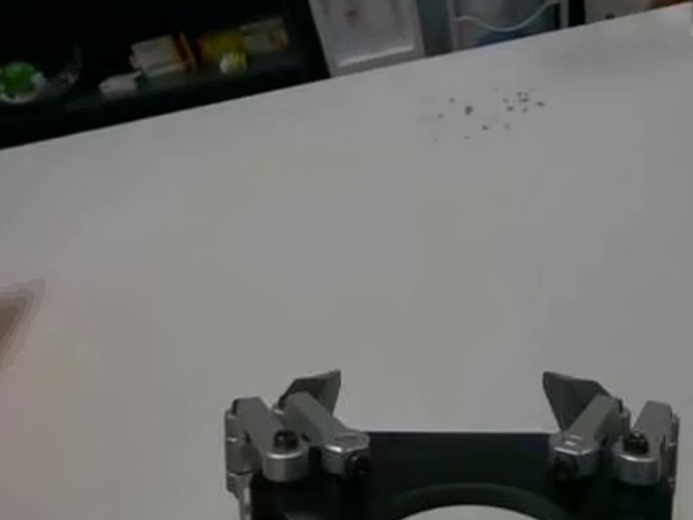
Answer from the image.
Question: Has the spot at (167, 515) got more than 0.51 meters of space between it and the camera?
Answer: No.

Question: I'd like to know which is nearer the camera: the spot at (679, 306) or the spot at (606, 205).
Answer: The closer one is the spot at (679, 306).

Question: Which of the spot at (443, 335) and the spot at (173, 270) is the camera farther from?
Answer: It's the spot at (173, 270).

Question: What is the distance between the camera and the spot at (524, 8)?
Answer: Its depth is about 1.782 meters.

Question: How far is the spot at (167, 515) located from the spot at (690, 511)?
Answer: My estimate is 0.250 meters.

Question: I want to know how far the spot at (690, 511) is from the camera.
Answer: Maybe 0.208 meters.

Question: how far away is the spot at (679, 306) from the spot at (443, 335)
Answer: Approximately 0.139 meters.

Question: Give an estimate of the distance between the spot at (524, 8) and the spot at (173, 270).
Answer: Just about 1.779 meters.

